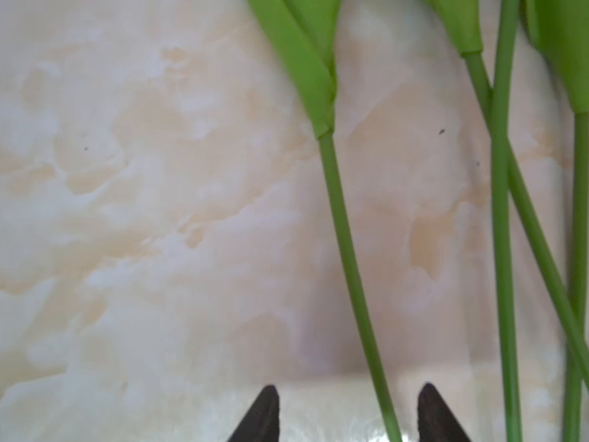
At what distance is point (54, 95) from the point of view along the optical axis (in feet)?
0.378

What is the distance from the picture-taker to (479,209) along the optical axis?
10.6 centimetres

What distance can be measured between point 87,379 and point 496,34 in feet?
0.565

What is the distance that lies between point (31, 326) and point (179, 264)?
4.8 centimetres

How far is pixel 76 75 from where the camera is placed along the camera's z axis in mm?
114

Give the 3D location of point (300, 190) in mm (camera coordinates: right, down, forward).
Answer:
(3, -9, 111)

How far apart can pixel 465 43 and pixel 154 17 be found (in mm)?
96

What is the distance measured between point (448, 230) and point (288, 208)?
55 mm

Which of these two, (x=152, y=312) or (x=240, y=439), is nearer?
(x=240, y=439)

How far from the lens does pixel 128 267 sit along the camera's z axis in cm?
11.6

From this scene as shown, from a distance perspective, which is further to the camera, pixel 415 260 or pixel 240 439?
pixel 415 260

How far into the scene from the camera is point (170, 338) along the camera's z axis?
0.383 feet

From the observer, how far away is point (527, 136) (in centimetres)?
10.4

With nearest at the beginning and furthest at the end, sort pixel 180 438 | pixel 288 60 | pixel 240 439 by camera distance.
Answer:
1. pixel 240 439
2. pixel 288 60
3. pixel 180 438

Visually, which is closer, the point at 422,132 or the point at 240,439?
the point at 240,439

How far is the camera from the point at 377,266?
0.110 meters

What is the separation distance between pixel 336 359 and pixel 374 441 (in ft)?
0.101

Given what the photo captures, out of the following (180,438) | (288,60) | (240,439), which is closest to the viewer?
(240,439)

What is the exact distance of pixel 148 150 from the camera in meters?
0.114

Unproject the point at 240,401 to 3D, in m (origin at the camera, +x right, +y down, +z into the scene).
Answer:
(-0.017, 0.056, 0.116)

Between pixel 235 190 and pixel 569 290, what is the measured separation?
0.120 meters

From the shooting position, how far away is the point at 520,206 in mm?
97

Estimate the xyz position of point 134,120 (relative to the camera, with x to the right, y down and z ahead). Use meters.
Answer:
(-0.049, -0.030, 0.114)
